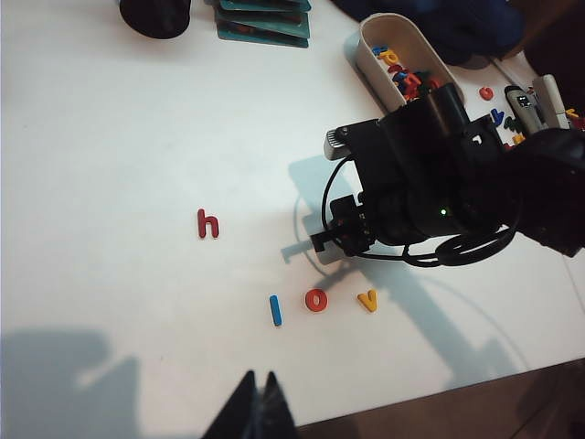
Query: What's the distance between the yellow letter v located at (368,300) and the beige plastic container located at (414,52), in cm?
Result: My estimate is 39.2 centimeters.
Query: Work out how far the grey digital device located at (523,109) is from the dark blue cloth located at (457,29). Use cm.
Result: Close to 18.1 centimeters.
